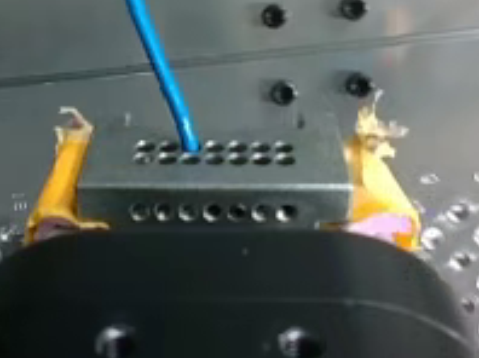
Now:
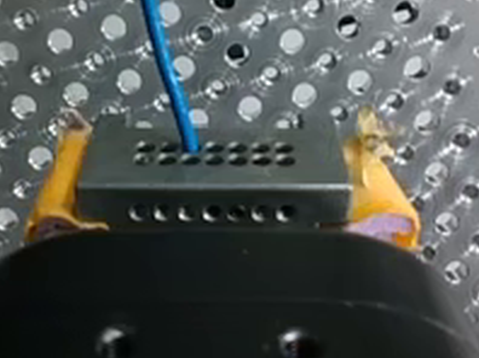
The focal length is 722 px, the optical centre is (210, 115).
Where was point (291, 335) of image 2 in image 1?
on the gripper
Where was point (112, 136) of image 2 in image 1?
on the gripper
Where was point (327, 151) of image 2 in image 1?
on the gripper
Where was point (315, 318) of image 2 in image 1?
on the gripper
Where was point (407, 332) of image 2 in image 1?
on the gripper
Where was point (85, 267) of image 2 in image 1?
on the gripper
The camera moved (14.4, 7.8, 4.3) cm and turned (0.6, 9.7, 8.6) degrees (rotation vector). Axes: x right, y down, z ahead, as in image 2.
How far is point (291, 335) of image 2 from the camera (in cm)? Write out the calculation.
Match in image 1: it moves with the camera, so can't triangulate
Depth ≈ 7.3 cm
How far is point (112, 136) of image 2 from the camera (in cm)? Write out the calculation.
Match in image 1: it moves with the camera, so can't triangulate
Depth ≈ 12.4 cm
